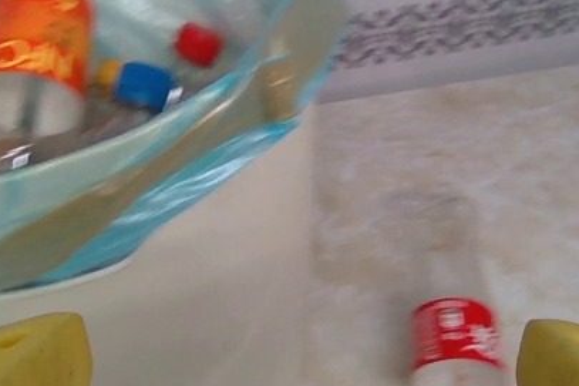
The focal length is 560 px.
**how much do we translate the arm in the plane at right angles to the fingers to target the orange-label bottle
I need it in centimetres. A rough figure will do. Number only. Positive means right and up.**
-14, 0

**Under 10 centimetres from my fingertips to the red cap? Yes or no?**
no

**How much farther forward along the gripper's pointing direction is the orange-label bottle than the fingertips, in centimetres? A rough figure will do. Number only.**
23

